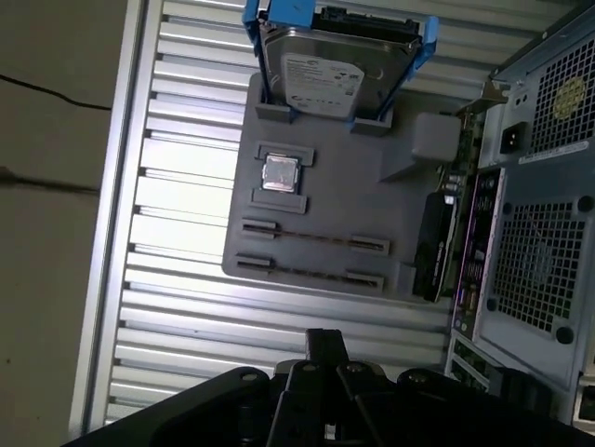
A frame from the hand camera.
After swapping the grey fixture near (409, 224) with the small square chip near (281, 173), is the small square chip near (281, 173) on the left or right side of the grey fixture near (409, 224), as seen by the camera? right
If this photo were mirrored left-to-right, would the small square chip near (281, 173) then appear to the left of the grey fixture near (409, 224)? no
